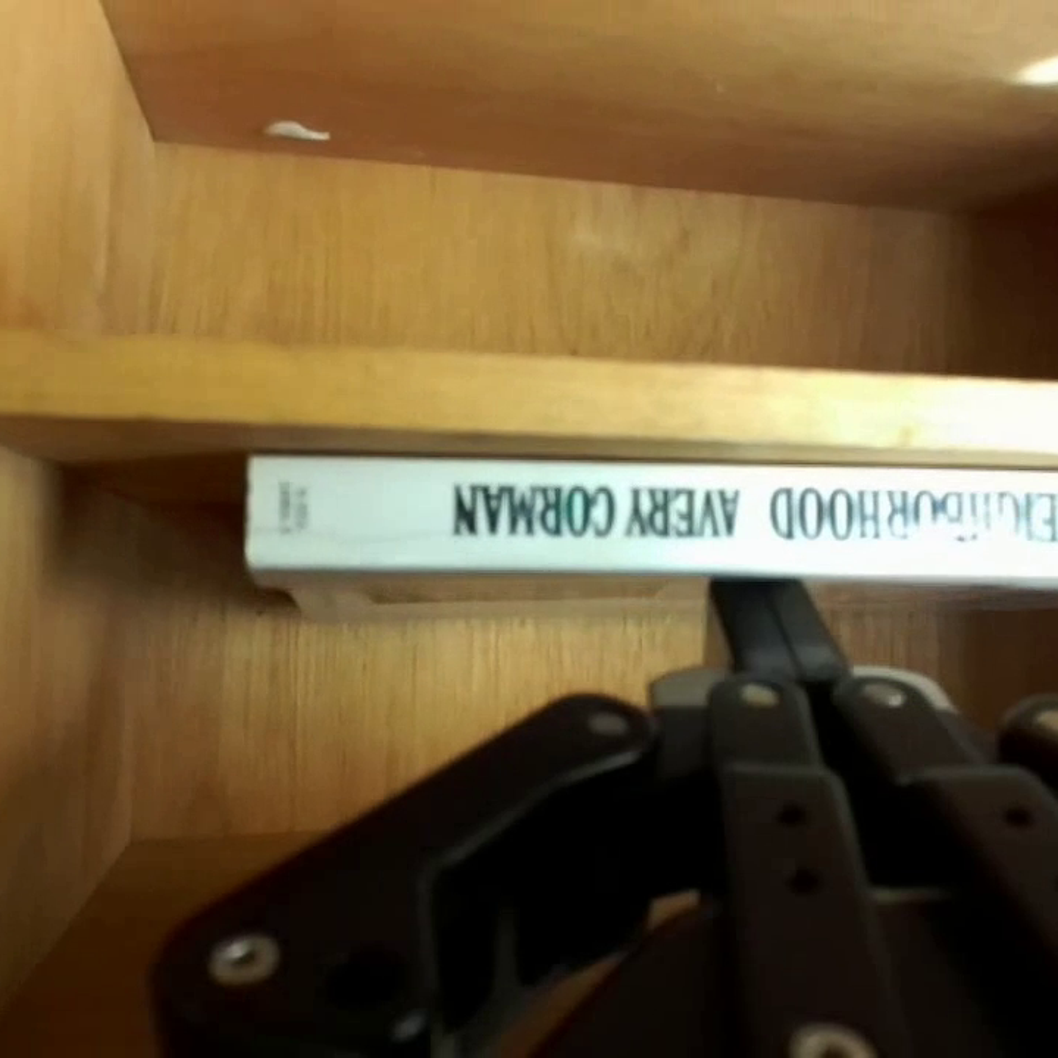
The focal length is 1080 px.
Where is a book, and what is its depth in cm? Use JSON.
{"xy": [622, 520], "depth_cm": 13.8}
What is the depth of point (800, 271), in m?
0.285
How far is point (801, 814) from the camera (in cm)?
9.7
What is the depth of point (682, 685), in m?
0.141
